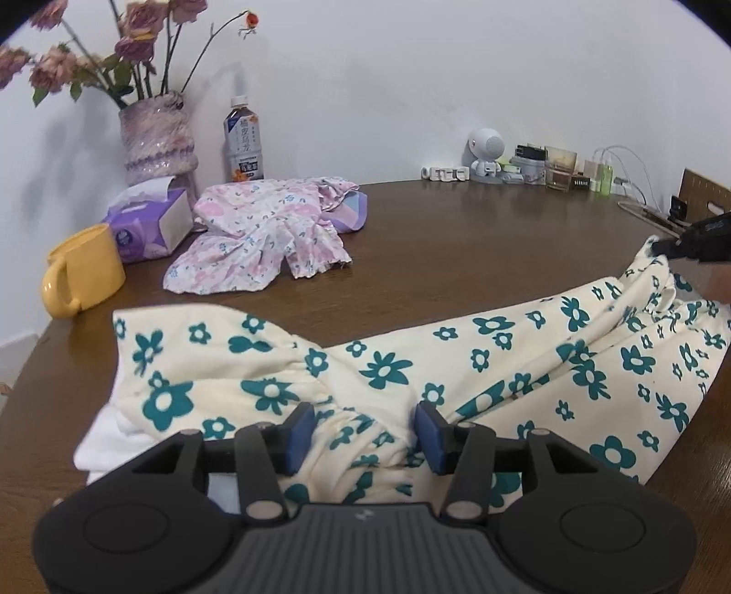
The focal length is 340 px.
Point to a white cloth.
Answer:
(110, 443)

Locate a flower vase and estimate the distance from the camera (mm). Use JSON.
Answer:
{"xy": [158, 137], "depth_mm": 398}

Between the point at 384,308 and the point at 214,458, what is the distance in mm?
204

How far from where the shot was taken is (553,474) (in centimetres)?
6.5

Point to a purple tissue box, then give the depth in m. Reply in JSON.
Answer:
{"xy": [146, 224], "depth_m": 0.361}

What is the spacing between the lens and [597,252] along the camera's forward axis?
37.5 cm

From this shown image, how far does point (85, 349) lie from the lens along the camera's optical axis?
0.789 ft

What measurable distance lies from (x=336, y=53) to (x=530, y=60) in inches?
20.43

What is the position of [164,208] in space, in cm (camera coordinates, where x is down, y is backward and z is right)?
(-16.4, -37.7, -27.0)

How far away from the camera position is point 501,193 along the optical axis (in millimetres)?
612

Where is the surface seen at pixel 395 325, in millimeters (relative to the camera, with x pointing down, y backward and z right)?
(-4, -252, 23)

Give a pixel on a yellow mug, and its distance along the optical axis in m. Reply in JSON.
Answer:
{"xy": [85, 270], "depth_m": 0.284}

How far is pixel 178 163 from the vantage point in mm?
445

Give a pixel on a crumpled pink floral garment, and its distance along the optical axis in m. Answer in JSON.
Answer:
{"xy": [265, 238], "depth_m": 0.351}

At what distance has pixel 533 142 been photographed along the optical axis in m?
0.739

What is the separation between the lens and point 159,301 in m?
0.299

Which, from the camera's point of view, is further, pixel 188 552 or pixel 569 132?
pixel 569 132

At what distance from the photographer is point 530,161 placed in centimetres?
70.1

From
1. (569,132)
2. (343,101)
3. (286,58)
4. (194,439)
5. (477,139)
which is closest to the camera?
(194,439)

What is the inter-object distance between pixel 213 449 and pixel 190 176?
0.591m

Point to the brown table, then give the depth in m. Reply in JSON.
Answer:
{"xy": [480, 238], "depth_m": 0.396}

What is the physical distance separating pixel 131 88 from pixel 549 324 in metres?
0.643

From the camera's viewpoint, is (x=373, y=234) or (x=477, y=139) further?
(x=477, y=139)
